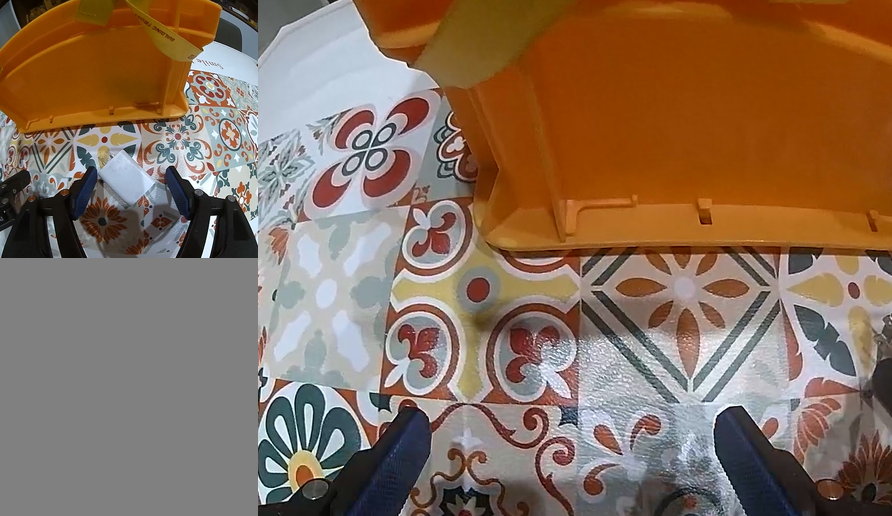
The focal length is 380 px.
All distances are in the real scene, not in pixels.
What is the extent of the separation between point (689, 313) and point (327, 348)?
17.7 cm

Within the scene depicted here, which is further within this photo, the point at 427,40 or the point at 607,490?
the point at 607,490

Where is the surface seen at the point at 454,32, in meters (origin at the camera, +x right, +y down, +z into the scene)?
(-0.024, -0.046, 0.065)

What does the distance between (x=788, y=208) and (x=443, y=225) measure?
16.6cm

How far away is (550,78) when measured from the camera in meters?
0.089

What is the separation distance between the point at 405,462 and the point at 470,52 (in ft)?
0.338

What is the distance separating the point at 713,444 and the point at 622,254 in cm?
9.1

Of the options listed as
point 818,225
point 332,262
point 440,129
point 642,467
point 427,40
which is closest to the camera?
point 427,40

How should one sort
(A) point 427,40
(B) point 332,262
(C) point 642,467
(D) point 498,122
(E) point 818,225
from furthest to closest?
(B) point 332,262 > (E) point 818,225 > (C) point 642,467 > (D) point 498,122 > (A) point 427,40

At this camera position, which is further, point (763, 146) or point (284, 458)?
point (284, 458)

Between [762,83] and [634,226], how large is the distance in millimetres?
84

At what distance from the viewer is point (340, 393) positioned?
6.03 inches

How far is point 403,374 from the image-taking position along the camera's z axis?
0.155 m

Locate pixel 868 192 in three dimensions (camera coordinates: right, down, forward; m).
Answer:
(0.134, -0.035, 0.137)

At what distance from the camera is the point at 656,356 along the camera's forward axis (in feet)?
0.494

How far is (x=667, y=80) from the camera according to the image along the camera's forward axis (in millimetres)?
91

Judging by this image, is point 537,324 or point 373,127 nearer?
point 537,324

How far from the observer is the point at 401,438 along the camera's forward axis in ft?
0.287

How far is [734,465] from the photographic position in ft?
0.295

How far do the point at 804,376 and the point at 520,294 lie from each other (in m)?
0.132

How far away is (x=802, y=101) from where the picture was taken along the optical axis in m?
0.091

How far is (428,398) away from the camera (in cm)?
15.0

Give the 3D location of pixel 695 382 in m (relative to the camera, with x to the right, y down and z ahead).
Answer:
(0.049, 0.050, 0.145)
